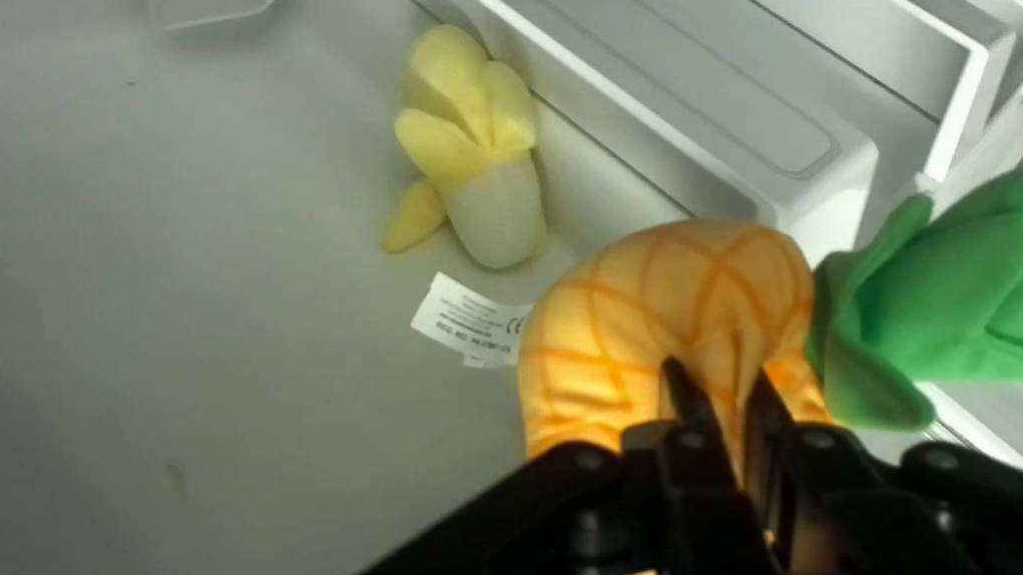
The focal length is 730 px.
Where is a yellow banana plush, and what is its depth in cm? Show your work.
Pixel: (465, 119)
Edge pixels: (463, 243), (485, 51)
Span in the image = sqrt((485 - 463)^2 + (243 - 51)^2) = 193 px
Physical span: about 10.0 cm
Distance from the camera = focal length * physical span / span in the image = 730 * 10.0 / 193 = 37.8 cm
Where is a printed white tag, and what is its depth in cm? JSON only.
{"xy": [465, 321], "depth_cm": 38.3}
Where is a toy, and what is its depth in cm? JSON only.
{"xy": [1006, 291], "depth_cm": 16.6}
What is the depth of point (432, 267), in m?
0.400
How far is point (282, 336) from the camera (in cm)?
34.9
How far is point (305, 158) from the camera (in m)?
0.427
